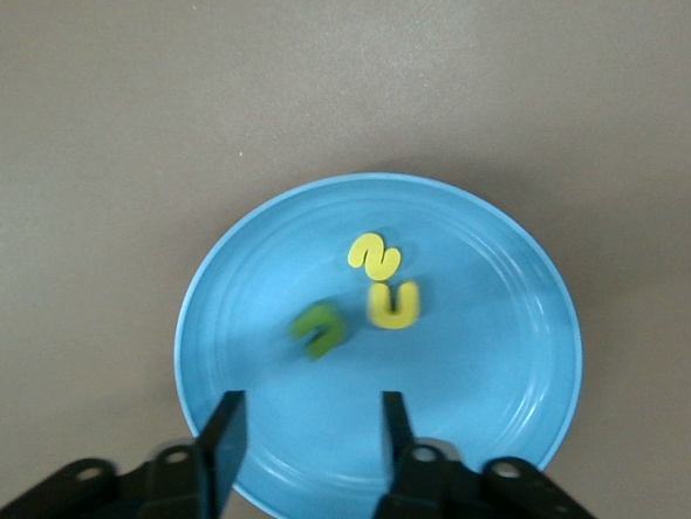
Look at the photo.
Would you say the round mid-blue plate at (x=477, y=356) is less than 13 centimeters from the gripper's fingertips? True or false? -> True.
